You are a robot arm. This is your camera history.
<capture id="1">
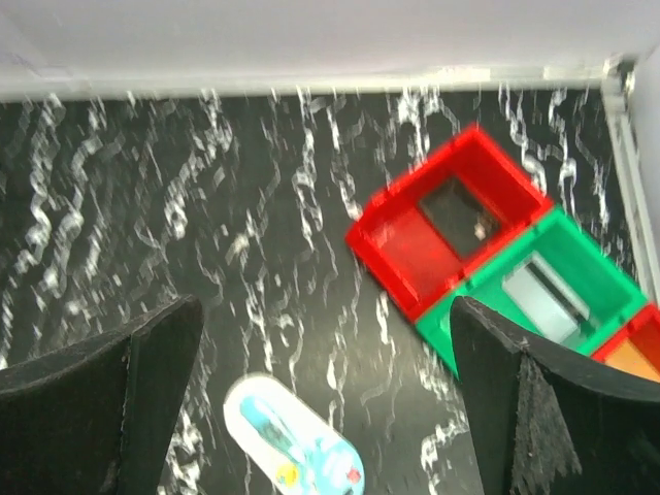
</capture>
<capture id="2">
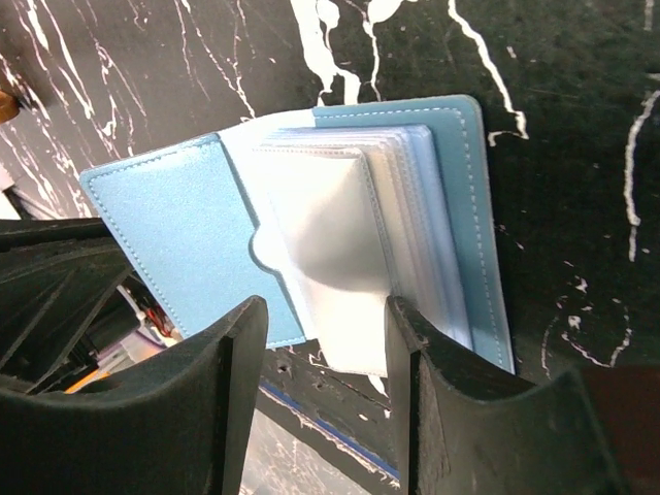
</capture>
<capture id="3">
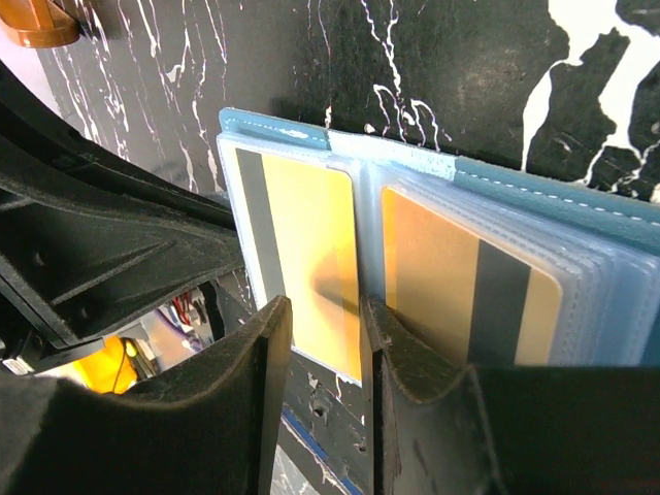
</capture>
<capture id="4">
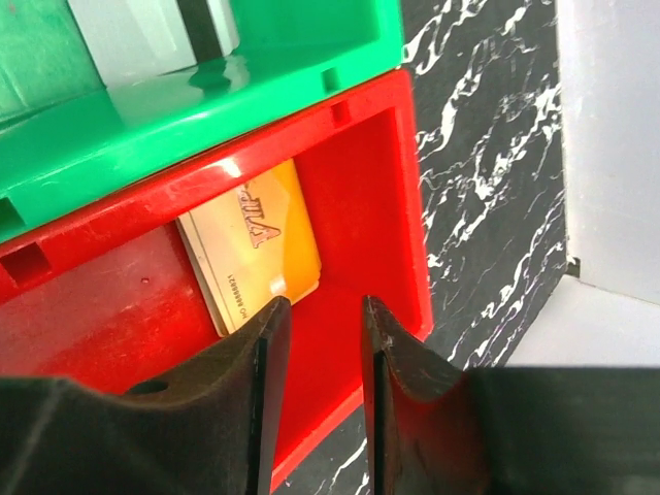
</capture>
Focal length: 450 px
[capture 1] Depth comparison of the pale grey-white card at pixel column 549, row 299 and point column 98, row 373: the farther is the pale grey-white card at pixel column 549, row 299.
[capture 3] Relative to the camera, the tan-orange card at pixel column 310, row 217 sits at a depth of 14.8 centimeters.
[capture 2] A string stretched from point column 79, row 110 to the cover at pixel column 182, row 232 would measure 17.1 centimeters.
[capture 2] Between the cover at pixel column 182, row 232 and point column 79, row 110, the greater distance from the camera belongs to point column 79, row 110.
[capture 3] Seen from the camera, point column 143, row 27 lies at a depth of 22.5 centimeters.
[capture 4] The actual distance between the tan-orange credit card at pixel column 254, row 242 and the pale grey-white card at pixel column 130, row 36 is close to 9.2 centimeters.
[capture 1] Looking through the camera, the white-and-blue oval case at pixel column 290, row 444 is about 45.8 centimeters away.
